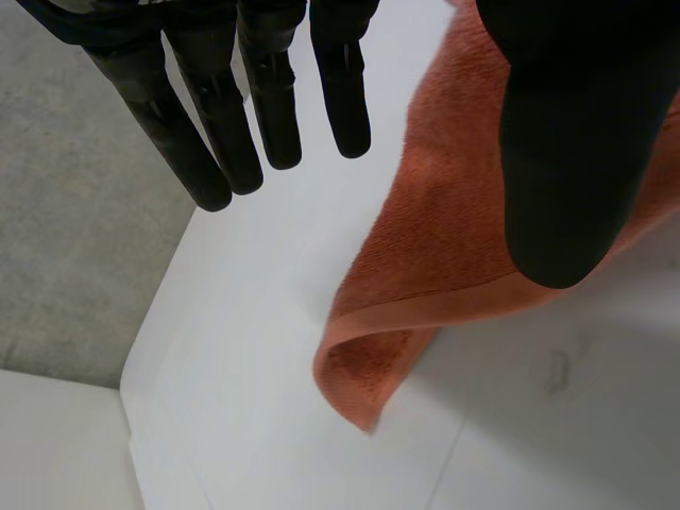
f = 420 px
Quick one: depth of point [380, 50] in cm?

38.0

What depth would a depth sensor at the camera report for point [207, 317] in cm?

43.1

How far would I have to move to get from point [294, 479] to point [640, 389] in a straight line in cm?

18.4

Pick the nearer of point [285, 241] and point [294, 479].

point [294, 479]

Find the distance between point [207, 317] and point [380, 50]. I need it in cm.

31.0

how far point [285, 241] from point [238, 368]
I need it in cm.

11.3

